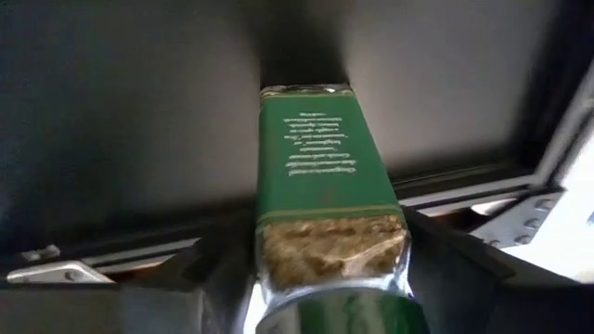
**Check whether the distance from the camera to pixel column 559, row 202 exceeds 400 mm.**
no

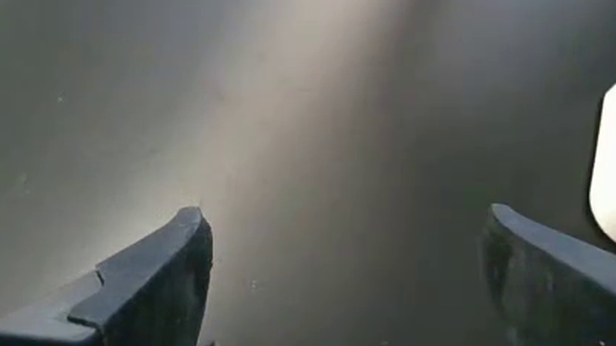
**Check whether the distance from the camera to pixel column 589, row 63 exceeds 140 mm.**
yes

